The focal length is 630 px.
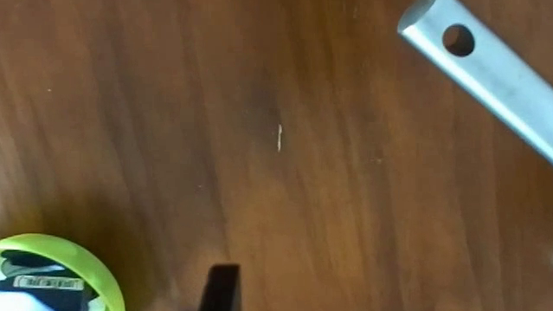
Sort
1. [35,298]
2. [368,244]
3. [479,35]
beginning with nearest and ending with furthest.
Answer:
[479,35] < [35,298] < [368,244]

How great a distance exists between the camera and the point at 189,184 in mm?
379

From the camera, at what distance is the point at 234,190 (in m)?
0.379

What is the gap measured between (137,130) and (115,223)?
2.37 inches

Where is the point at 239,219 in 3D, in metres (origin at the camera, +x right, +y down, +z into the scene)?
(-0.022, 0.039, 0.384)

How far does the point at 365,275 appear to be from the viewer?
390mm

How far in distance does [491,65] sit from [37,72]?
0.247 meters

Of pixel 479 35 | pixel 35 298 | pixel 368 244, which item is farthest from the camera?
pixel 368 244

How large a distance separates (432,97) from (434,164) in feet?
0.129

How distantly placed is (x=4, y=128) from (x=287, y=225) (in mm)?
174

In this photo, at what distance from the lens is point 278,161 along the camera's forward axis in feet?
1.224

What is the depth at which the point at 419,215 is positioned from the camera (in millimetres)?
378

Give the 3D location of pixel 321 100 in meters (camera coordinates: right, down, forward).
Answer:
(0.026, -0.030, 0.363)

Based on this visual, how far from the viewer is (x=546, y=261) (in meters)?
0.384

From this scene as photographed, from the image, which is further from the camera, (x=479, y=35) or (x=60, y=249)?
(x=60, y=249)

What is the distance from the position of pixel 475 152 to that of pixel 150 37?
0.640ft

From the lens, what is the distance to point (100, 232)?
39.0 cm

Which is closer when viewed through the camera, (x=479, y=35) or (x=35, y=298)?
(x=479, y=35)

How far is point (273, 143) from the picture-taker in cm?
37.1

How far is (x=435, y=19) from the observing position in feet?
0.790

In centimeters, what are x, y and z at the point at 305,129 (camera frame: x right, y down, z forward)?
(1.7, -1.5, 36.8)

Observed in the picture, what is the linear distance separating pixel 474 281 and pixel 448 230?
3.9 cm
